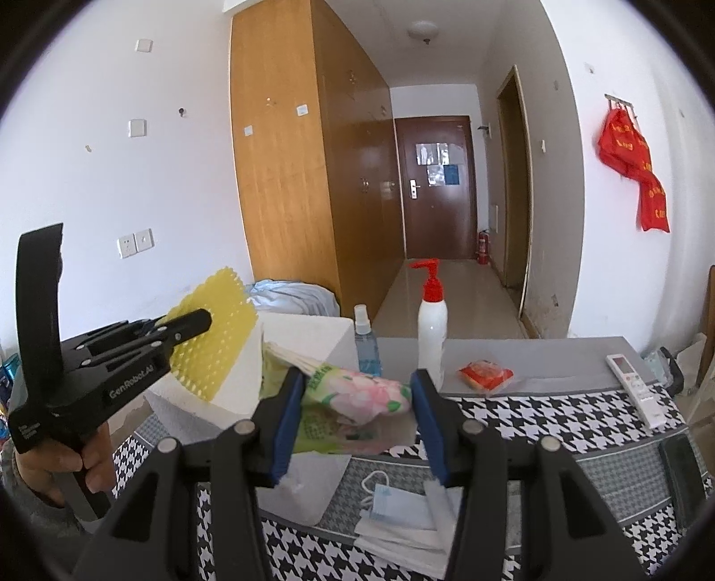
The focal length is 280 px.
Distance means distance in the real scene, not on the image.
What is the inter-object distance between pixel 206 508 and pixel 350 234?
1584 mm

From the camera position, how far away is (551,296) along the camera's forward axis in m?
1.355

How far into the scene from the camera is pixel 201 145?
109.1 centimetres

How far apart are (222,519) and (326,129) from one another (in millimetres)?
1536

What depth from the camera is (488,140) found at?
2.614 metres

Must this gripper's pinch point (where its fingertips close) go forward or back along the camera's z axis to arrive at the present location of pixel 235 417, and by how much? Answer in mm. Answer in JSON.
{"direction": "forward", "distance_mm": 35}

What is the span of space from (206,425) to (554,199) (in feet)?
5.785

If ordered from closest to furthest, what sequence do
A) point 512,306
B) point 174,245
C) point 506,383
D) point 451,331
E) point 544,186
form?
point 506,383
point 174,245
point 544,186
point 451,331
point 512,306

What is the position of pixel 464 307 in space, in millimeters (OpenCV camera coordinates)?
(935, 32, 2271)

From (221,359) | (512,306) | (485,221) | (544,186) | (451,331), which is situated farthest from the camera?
(485,221)

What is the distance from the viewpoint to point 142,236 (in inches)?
34.38

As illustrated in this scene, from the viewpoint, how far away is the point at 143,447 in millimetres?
292

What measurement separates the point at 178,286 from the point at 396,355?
1.113 metres

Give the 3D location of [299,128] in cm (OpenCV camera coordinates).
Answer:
(-30.7, -91.5, 119.7)

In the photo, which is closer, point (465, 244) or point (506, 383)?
point (506, 383)

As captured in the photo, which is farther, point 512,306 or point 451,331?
point 512,306

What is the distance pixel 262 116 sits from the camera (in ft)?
3.957

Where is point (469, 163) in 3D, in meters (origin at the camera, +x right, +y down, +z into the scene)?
(1.482, -1.858, 3.071)

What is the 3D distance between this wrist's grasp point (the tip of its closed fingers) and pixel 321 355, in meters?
0.107

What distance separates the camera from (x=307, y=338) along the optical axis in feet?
0.867

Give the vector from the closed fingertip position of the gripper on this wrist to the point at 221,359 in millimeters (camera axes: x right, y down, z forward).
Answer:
(-112, 8, 72)

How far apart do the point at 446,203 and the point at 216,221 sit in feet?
9.887

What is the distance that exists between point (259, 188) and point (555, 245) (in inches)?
68.63

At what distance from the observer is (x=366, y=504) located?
23.3 cm

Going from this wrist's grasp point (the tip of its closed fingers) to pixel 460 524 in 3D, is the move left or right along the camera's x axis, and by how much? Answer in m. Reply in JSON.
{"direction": "right", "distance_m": 0.022}

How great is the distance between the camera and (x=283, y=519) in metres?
0.219
